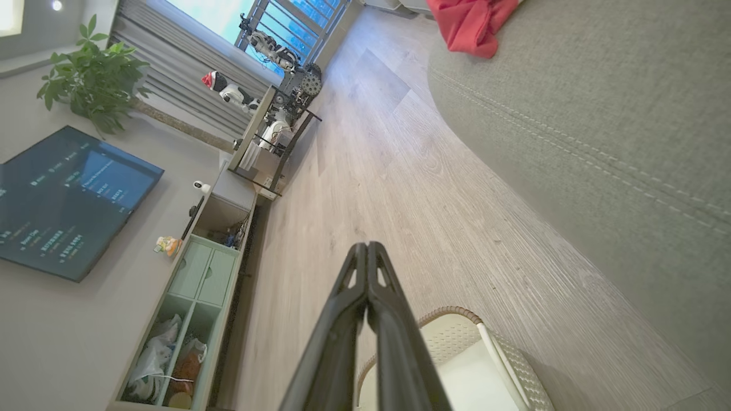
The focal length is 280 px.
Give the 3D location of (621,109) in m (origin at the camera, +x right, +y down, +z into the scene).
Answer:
(0.149, -0.056, 0.161)

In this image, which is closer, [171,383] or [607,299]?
[607,299]

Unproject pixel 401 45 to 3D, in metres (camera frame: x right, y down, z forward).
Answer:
(0.207, -0.903, 1.597)

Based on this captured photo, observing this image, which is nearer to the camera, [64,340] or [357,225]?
[357,225]

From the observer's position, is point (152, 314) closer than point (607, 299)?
No

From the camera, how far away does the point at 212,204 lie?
7.306 ft

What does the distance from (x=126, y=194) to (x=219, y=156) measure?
113.6 centimetres

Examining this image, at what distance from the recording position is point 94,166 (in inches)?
83.06

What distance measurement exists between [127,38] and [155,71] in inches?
16.62

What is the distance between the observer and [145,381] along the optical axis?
3.906 ft

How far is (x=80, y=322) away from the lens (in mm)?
1457

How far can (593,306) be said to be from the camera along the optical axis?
42.2 cm

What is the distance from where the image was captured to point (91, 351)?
4.595 feet

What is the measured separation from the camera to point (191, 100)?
345.7 cm

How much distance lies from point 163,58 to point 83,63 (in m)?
0.822

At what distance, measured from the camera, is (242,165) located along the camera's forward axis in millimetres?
2340

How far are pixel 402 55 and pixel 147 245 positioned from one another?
6.868 ft
